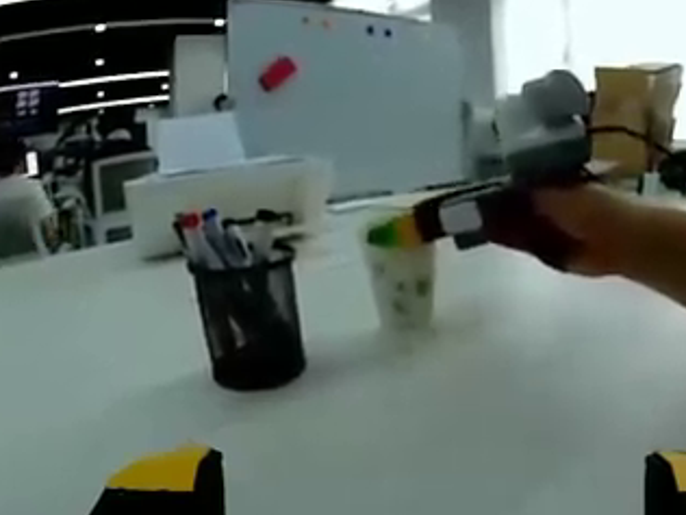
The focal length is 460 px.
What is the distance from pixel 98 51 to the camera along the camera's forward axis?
191.54 inches

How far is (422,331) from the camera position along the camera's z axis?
1.355 ft

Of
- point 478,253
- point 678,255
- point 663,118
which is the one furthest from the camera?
point 663,118

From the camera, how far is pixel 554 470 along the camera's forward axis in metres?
0.214

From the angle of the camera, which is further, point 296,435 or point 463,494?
point 296,435

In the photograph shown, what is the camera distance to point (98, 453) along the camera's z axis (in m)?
0.265

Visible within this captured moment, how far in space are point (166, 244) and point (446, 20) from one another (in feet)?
10.194

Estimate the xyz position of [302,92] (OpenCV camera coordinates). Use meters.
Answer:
(-0.129, -0.478, 1.276)

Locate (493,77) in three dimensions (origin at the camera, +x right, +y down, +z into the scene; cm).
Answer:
(101.2, -125.5, 286.4)

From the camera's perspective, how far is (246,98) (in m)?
1.195

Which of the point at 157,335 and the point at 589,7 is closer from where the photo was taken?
the point at 157,335

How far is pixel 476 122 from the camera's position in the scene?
93.57 inches

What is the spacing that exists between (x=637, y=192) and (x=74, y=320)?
143.8 cm

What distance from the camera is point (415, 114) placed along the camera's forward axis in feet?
4.897

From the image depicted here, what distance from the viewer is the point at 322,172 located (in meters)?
0.945

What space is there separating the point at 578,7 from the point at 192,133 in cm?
238.9

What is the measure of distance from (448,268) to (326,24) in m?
0.992

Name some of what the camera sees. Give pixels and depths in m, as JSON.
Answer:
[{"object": "pen holder", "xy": [252, 322], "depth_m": 0.335}, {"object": "round white table", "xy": [407, 461], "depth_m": 0.246}]
